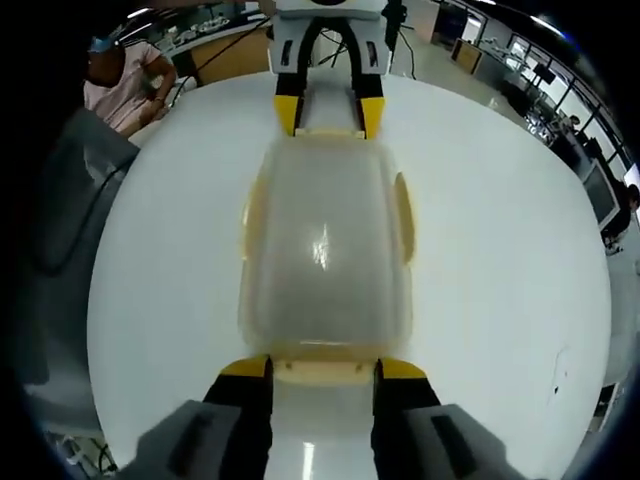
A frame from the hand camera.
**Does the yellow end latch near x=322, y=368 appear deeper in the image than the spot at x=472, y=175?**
no

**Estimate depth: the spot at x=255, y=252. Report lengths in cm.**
approximately 13.7 centimetres

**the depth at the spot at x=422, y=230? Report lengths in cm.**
approximately 14.9 centimetres

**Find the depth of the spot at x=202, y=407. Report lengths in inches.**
approximately 2.1 inches

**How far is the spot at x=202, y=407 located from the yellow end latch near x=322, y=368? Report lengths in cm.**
approximately 6.8 centimetres

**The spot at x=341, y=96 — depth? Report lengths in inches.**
approximately 8.2 inches

